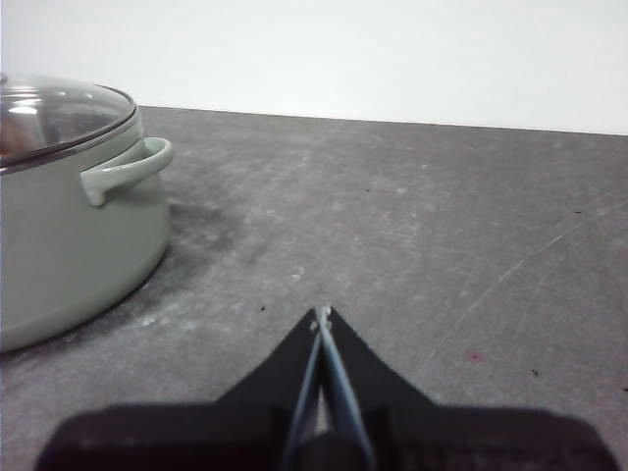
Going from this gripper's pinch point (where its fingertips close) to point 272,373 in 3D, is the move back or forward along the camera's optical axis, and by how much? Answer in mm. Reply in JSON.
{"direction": "back", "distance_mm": 44}

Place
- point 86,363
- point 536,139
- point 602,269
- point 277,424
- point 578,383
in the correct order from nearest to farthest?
point 277,424, point 578,383, point 86,363, point 602,269, point 536,139

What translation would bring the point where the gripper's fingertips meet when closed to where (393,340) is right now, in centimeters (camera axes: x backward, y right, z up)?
(-18.1, 5.1, -5.0)

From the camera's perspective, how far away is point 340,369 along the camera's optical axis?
9.2 centimetres

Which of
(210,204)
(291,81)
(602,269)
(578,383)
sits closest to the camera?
(578,383)

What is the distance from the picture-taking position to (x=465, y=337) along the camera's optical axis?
1.035ft

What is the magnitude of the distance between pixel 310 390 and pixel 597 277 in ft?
1.159

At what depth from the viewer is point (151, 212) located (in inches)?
13.87

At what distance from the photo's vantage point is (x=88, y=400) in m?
0.277

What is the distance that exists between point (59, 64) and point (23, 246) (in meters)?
0.848

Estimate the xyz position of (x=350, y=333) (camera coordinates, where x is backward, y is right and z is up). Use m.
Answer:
(-0.115, 0.008, -0.026)

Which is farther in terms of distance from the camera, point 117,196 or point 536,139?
point 536,139

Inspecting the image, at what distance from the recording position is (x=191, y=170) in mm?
604

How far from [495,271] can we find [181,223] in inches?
12.47

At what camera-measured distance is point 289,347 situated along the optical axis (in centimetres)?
10.1

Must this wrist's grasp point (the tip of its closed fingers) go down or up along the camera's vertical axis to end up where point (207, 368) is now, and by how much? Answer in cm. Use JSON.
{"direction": "down", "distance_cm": 6.4}

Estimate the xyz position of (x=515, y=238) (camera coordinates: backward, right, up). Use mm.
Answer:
(-425, 186, -5)

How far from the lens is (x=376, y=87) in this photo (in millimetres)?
761

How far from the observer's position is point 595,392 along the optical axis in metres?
0.272

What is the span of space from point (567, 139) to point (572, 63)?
110mm

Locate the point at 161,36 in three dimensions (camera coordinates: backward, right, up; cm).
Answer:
(-83.5, -30.1, 37.1)

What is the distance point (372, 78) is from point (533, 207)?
1.276ft

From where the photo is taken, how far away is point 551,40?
2.109ft

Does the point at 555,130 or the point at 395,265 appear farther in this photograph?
the point at 555,130

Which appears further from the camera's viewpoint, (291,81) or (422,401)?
(291,81)

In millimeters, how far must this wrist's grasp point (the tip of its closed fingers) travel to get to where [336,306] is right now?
217

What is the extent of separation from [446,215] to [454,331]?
0.180 m
